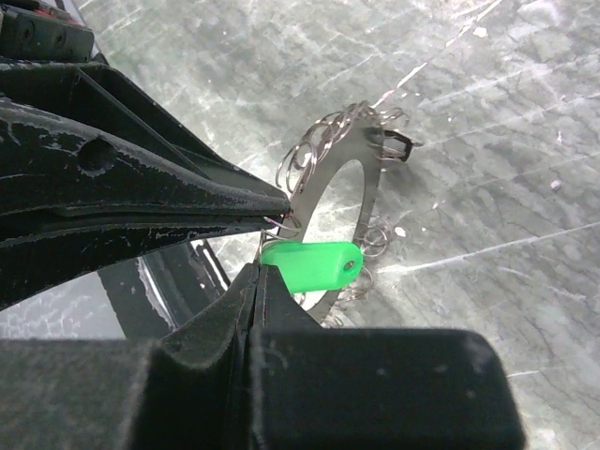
<question>closest to cam between pixel (528,81) and pixel (17,291)?</question>
<answer>pixel (17,291)</answer>
<question>At what distance from the camera does pixel (225,54) appear, in meters? Round it. Just the number.</question>
<answer>0.35</answer>
<question>depth from camera for pixel (514,40)
[meters] Round it. Just the number.</question>
<answer>0.27</answer>
<question>Pixel (525,30) — depth, in meters? Round it. Just the number.</question>
<answer>0.26</answer>
<question>Give the depth of pixel (521,261) relative to the camera. [meters] Round it. Just the number.</question>
<answer>0.25</answer>
<question>Camera distance of pixel (459,127), in meters? Round it. Just the number.</question>
<answer>0.27</answer>
